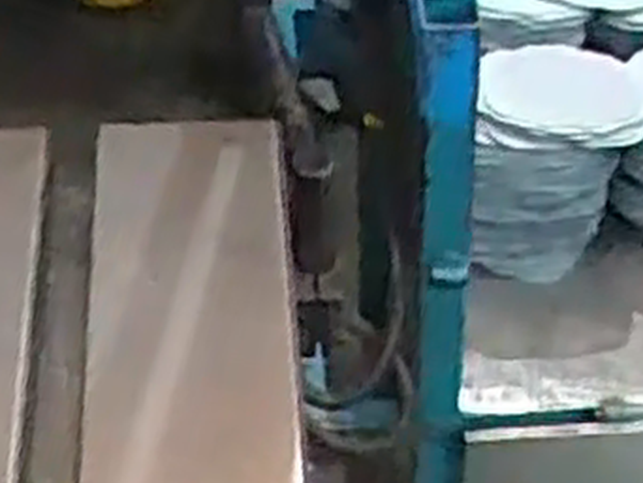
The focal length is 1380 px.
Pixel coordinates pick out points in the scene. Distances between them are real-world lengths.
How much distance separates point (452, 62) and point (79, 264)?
0.267 m

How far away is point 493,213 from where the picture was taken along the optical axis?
46.42 inches

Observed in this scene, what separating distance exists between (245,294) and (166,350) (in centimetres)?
5.6

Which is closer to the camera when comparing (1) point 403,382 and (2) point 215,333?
(2) point 215,333

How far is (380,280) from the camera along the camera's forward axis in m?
0.945

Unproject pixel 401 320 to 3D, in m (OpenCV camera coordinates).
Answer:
(0.056, 0.055, 0.968)

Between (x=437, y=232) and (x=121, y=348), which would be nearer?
(x=121, y=348)

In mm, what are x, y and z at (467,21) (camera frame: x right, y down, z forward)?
(91, -137, 867)

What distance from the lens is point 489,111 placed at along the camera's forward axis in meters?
1.136

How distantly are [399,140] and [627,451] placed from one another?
379 millimetres

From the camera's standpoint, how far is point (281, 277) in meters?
0.808

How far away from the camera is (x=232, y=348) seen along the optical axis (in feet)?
2.503

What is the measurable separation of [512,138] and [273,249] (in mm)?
376

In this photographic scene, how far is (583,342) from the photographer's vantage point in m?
1.172

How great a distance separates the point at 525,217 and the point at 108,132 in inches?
17.69

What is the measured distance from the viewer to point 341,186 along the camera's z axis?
874 millimetres

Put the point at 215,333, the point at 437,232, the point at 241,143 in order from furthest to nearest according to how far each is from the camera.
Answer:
the point at 437,232 > the point at 241,143 > the point at 215,333

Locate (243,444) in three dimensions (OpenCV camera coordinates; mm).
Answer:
(-40, 105, 715)

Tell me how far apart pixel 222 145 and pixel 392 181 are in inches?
5.10

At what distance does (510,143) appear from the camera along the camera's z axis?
3.741 feet

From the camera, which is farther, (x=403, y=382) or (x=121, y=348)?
(x=403, y=382)

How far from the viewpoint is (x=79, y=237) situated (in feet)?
2.650

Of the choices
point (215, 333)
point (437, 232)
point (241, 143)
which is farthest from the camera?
point (437, 232)
